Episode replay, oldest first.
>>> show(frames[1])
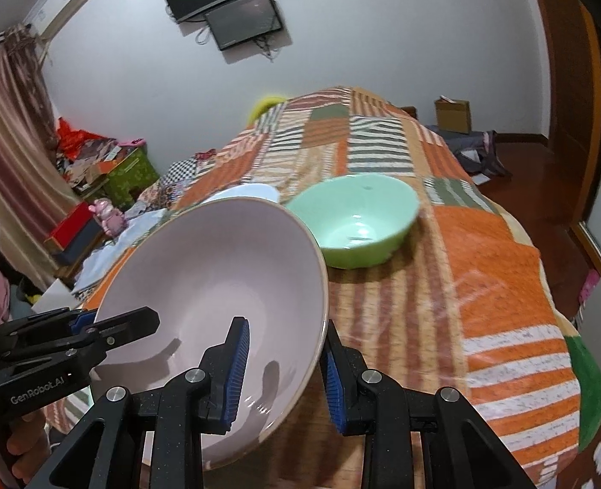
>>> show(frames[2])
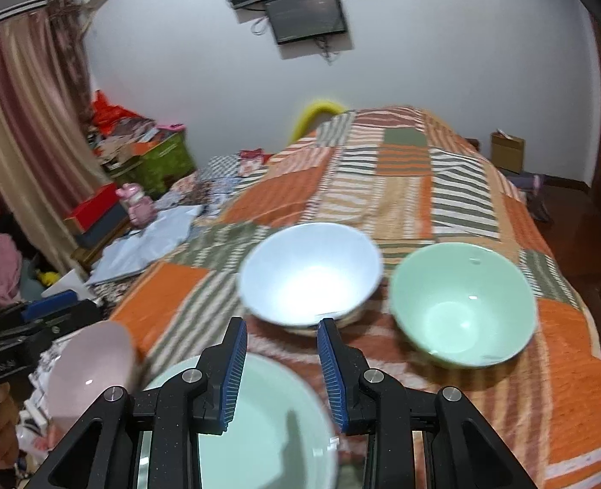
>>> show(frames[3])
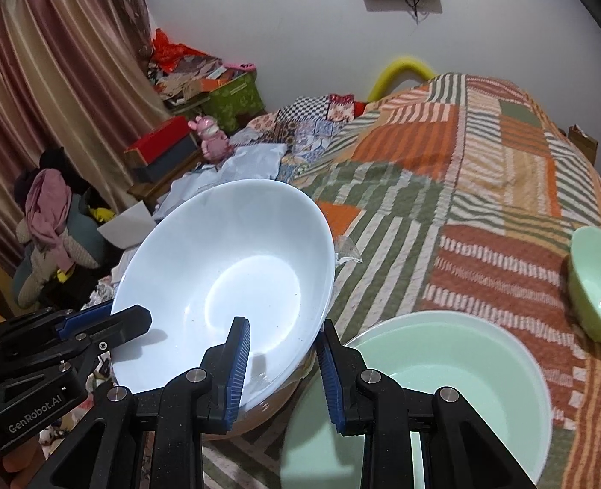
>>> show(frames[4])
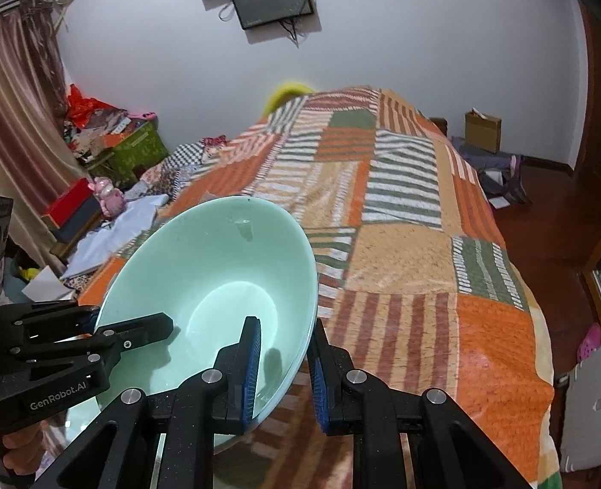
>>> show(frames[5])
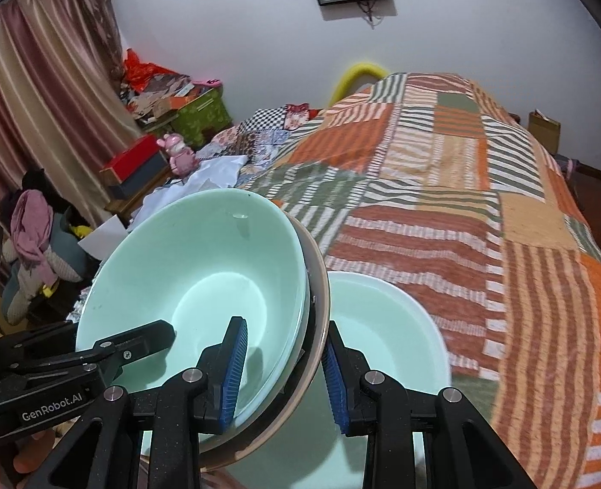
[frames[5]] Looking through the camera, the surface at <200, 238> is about 163 millimeters away.
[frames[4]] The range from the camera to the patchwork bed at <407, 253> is 285 millimeters.
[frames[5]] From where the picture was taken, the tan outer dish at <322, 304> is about 99 millimeters away.
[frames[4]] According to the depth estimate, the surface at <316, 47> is 1165 millimeters from the camera.
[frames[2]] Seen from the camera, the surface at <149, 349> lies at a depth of 270 millimeters.
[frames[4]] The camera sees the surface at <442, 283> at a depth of 238 millimeters.
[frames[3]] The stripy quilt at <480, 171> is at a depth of 341 millimeters.
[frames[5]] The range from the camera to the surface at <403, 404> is 62 millimeters.
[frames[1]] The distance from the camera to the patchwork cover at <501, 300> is 157 millimeters.
